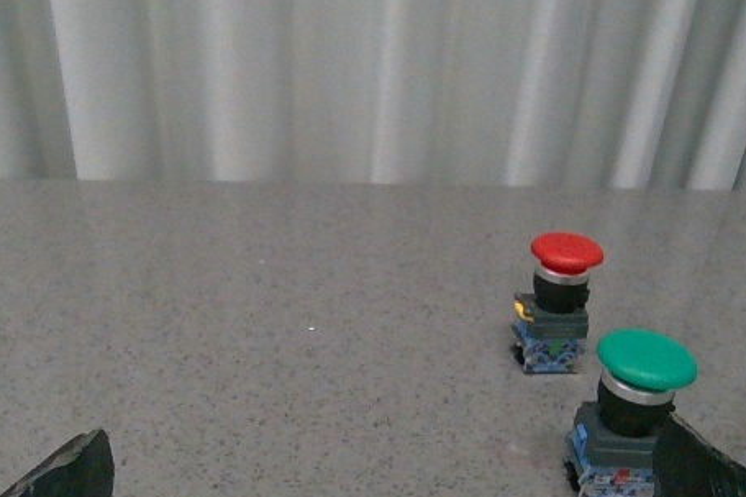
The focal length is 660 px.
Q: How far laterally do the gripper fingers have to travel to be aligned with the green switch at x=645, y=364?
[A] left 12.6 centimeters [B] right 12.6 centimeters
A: [B]
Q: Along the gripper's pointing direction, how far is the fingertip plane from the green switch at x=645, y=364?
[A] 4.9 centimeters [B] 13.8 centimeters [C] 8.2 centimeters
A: [B]
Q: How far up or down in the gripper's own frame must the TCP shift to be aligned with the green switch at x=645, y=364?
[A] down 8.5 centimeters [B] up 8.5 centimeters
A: [A]
